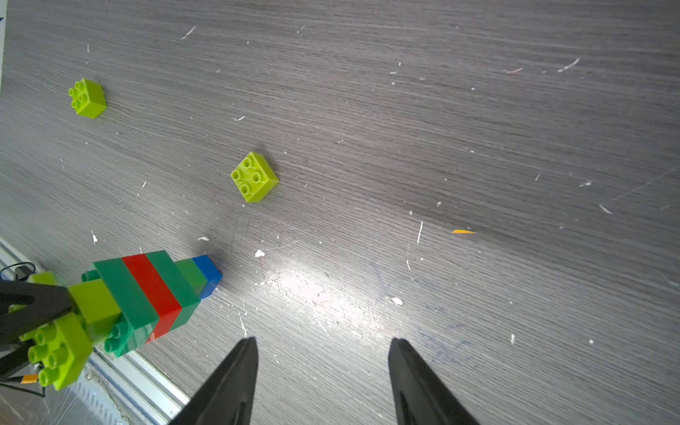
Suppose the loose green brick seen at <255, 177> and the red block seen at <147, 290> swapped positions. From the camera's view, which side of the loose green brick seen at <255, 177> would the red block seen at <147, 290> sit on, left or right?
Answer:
right
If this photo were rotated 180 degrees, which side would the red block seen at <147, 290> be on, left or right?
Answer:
right
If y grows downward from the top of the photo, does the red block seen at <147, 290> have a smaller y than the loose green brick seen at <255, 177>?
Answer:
no
